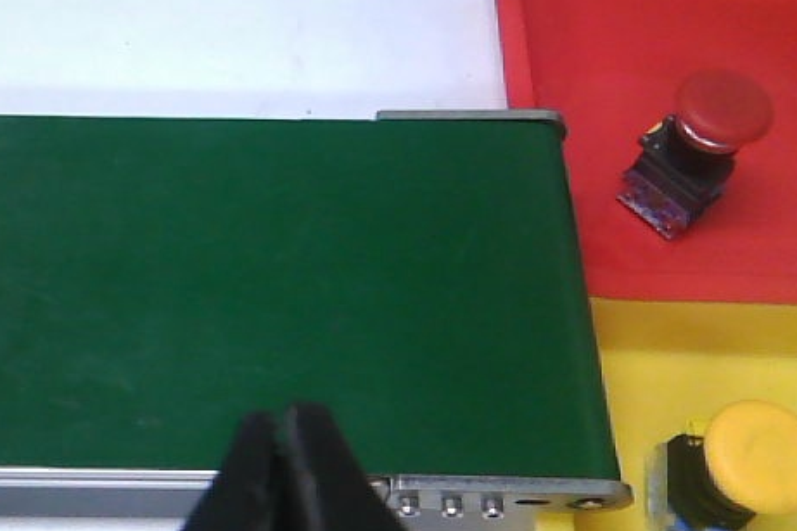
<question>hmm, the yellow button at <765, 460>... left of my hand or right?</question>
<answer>right</answer>
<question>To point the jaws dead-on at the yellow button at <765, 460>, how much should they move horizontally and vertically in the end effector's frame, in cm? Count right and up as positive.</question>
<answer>15, -9</answer>
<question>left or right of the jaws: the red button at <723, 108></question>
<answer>right</answer>
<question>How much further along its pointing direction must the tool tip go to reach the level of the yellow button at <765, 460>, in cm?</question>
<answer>14</answer>
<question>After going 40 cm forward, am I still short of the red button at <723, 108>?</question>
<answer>no</answer>
